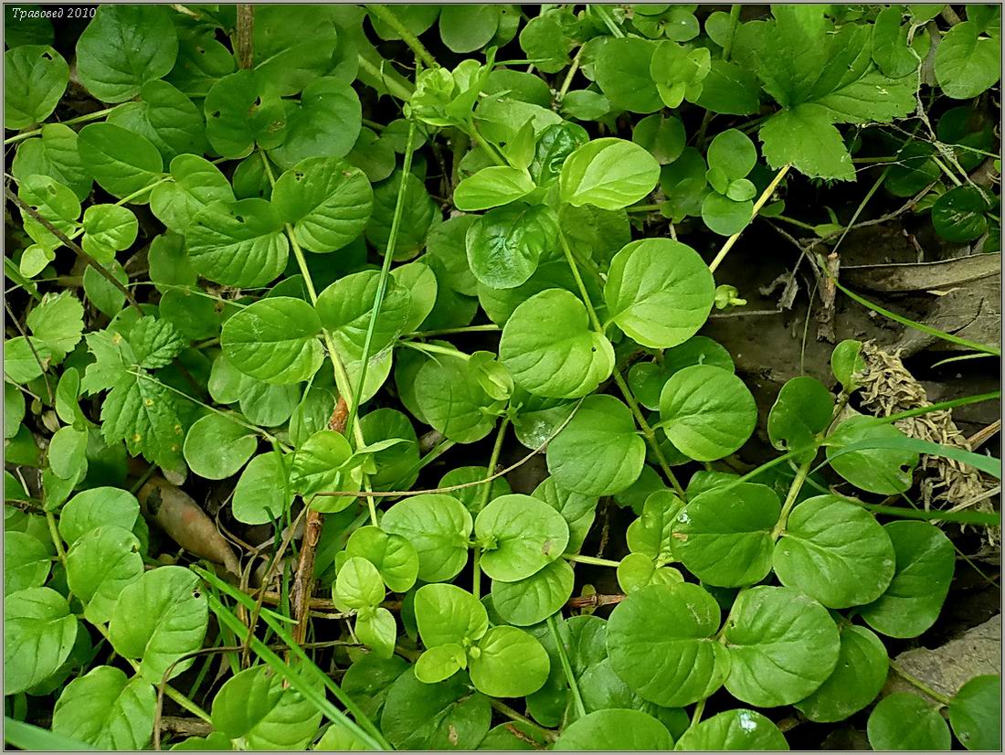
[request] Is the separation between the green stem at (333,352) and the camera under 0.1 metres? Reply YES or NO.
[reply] NO
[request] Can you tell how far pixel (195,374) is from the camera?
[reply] By my estimate, pixel (195,374) is 0.222 metres from the camera.
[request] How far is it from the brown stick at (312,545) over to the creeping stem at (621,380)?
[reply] The straight-line distance between the brown stick at (312,545) and the creeping stem at (621,380) is 0.067 metres.
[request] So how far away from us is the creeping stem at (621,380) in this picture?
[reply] Measured from the camera, the creeping stem at (621,380) is 0.198 metres away.
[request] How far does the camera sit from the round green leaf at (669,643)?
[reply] In camera coordinates, the round green leaf at (669,643) has a depth of 0.182 metres.
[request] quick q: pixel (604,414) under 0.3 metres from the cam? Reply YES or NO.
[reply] YES
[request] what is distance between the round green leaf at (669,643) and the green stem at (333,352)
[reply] Measured in 3D, the distance from the round green leaf at (669,643) to the green stem at (333,352) is 0.083 metres.
